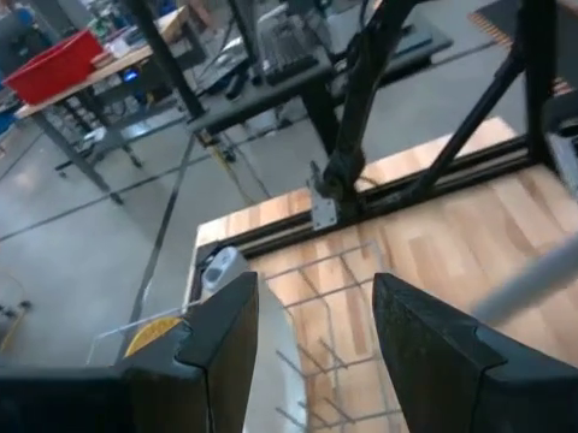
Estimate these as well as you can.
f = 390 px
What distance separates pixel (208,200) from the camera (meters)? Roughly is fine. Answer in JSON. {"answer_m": 2.7}
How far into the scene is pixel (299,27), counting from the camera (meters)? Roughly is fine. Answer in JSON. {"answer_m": 1.3}
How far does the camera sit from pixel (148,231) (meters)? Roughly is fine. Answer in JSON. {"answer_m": 2.8}
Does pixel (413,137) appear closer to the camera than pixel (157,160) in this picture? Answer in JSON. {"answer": true}
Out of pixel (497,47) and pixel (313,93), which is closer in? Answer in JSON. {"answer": "pixel (313,93)"}
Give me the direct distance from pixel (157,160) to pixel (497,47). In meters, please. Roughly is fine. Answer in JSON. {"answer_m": 2.8}
